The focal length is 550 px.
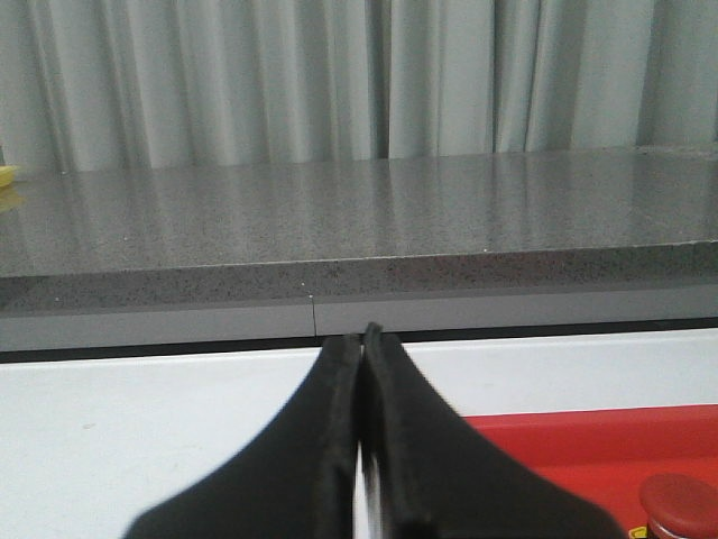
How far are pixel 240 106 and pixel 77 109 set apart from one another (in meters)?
0.311

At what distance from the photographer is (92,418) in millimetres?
478

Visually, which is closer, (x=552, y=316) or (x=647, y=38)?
(x=552, y=316)

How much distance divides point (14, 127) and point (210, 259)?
77.7 cm

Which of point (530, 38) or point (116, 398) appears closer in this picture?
point (116, 398)

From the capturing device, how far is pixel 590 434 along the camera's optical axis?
0.387 m

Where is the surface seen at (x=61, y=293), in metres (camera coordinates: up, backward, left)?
(-0.049, -0.560, 0.302)

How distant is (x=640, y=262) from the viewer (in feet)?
1.774

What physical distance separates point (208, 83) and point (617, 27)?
2.680ft

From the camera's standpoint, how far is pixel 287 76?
108.1 cm

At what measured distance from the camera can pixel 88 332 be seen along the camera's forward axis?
1.898 ft

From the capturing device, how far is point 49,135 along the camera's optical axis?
3.695ft

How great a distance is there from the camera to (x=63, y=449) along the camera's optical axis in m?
0.440

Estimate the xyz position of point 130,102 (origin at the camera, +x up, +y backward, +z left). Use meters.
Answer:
(0.284, -1.111, 0.460)

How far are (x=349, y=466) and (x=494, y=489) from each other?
24 millimetres

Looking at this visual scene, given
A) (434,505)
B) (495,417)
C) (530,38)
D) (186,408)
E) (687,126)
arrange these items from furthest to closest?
1. (687,126)
2. (530,38)
3. (186,408)
4. (495,417)
5. (434,505)

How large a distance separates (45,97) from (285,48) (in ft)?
1.608

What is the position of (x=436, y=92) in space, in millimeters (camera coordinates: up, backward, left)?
(310, -1125, -157)

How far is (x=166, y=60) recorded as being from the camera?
1080 mm

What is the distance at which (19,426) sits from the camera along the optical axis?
473 millimetres

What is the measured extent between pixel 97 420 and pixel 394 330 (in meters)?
0.289

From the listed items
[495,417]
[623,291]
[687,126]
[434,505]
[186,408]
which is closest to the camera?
[434,505]

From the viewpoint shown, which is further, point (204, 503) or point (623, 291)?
point (623, 291)
